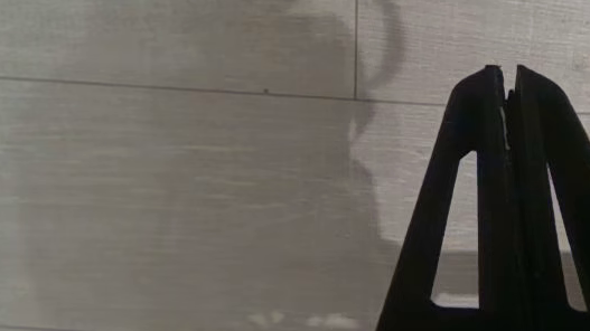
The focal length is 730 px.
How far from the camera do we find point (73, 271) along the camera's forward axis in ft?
1.833

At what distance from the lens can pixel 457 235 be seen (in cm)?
47.5

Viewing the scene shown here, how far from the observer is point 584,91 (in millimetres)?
422

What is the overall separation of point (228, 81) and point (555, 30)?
204 millimetres

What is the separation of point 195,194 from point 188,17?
0.398 feet

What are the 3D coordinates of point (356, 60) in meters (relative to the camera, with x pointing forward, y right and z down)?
(0.445, 0.039, -0.065)

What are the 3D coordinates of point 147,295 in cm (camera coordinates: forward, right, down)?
(55.6, -10.0, 9.2)

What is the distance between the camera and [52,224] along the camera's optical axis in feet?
1.785

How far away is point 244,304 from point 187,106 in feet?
0.502

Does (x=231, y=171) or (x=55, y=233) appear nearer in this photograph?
(x=231, y=171)

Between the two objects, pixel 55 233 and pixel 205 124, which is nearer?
pixel 205 124

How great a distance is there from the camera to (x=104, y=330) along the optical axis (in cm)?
57.8

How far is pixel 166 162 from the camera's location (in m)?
0.504

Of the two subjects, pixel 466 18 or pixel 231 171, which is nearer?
pixel 466 18

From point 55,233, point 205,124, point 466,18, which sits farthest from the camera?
point 55,233

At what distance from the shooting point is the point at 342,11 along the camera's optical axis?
0.433 metres

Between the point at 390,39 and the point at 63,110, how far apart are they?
21.7 centimetres

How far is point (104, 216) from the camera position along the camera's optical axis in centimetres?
53.2

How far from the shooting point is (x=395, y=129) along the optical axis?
0.460m

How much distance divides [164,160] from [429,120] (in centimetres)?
17.7

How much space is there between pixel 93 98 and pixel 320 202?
158 mm

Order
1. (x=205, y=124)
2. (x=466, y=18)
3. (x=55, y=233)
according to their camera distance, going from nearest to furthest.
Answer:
1. (x=466, y=18)
2. (x=205, y=124)
3. (x=55, y=233)

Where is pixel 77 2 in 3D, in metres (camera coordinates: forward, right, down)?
(0.467, -0.127, -0.099)
